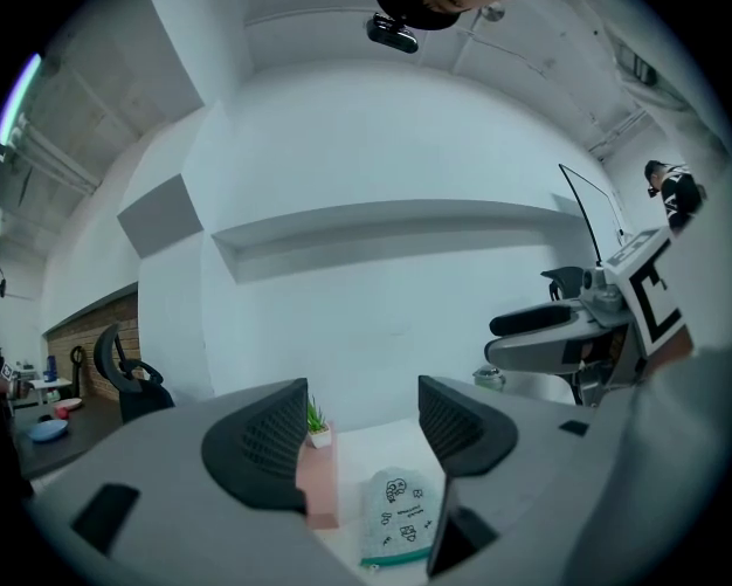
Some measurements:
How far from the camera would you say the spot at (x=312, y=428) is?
35.7cm from the camera.
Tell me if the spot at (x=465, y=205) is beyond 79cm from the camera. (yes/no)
no
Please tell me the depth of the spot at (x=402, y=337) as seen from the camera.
Around 63.2cm.
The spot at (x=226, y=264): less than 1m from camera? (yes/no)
yes
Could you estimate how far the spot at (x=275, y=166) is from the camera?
Around 51.7cm.
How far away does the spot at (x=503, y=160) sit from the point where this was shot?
Its depth is about 62.7cm.
